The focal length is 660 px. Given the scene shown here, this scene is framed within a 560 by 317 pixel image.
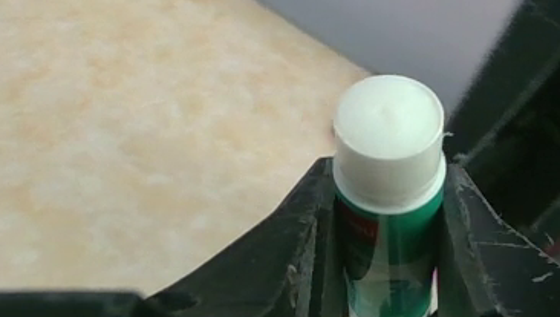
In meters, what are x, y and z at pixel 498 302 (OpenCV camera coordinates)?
(0.025, 0.016, 0.074)

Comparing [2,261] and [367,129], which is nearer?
[367,129]

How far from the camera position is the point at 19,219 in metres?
0.59

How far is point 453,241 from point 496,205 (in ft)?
0.34

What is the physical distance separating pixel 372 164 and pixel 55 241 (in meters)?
0.52

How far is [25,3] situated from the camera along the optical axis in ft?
2.38

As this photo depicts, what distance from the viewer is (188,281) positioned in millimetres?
87

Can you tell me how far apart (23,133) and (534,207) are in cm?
53.9

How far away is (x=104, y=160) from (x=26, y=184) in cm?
6.8

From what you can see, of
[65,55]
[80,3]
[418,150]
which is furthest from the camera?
[80,3]

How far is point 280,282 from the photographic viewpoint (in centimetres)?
8.5

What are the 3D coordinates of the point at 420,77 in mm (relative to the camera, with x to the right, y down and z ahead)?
(188, -108, 867)

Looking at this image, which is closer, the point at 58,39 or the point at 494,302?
the point at 494,302

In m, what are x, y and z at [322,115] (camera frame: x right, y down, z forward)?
(0.050, -0.049, 0.758)

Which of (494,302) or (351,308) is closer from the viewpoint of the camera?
(494,302)

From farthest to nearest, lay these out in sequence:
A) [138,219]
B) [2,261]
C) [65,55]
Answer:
[65,55]
[138,219]
[2,261]

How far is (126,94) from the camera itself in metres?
0.69

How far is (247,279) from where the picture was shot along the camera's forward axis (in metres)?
0.09

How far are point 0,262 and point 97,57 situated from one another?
23.8 centimetres

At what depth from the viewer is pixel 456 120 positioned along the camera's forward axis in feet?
0.56

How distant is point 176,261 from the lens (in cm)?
60.3

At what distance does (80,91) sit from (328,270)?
60.5cm

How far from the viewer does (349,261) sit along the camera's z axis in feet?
0.42
